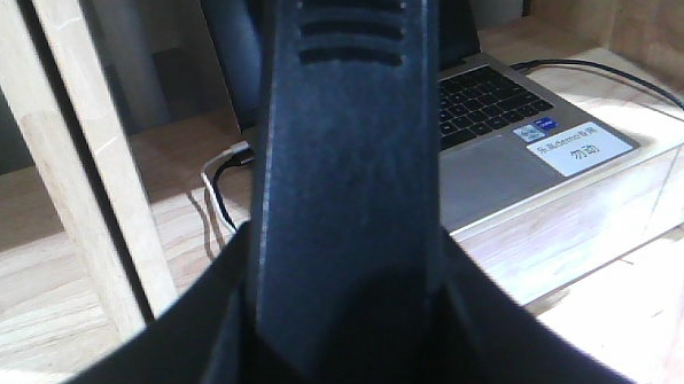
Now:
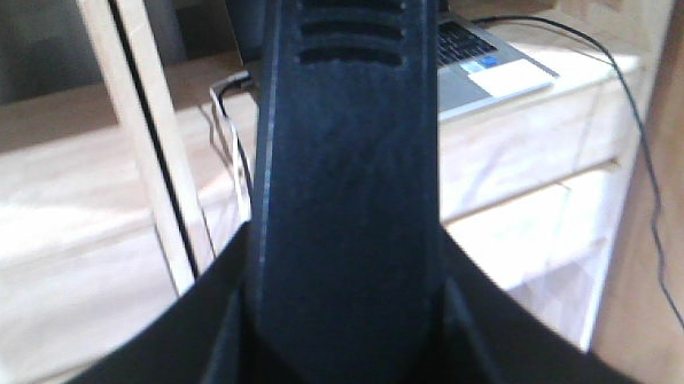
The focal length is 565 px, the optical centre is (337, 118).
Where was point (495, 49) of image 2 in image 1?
[548, 106]
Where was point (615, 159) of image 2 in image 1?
[682, 225]
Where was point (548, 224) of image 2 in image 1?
[607, 305]
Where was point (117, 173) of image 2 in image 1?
[84, 304]
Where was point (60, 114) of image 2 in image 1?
[9, 206]
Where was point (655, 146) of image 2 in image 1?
out of view
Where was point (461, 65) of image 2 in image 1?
[515, 131]
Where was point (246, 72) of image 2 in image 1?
[245, 144]
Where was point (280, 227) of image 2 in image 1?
moved
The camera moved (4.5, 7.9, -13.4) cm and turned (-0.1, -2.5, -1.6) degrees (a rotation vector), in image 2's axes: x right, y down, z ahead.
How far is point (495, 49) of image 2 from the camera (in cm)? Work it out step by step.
In image 1: (548, 106)
Lens distortion: small
Corrected for the turn = (548, 106) rotated by (0.1, 2.5, 1.6) degrees = (577, 111)
Shift in x = 577 − 495 = 82 px
Pixels from centre = 577 − 337 = 240 px
Depth = (focal length × move right − pixels from centre × move ahead) / shift = (565 × 4.5 − 240 × (-13.4)) / 82 = (2542.5 − (-3216)) / 82 = 5758.5 / 82 = 70.2 cm
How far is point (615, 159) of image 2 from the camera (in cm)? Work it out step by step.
In image 1: (682, 225)
Lens distortion: small
Corrected for the turn = (682, 225) rotated by (0.1, 2.5, 1.6) degrees = (713, 237)
Shift in x = 713 − 615 = 98 px
Pixels from centre = 713 − 337 = 376 px
Depth = (focal length × move right − pixels from centre × move ahead) / shift = (565 × 4.5 − 376 × (-13.4)) / 98 = (2542.5 − (-5038.4)) / 98 = 7580.9 / 98 = 77.4 cm
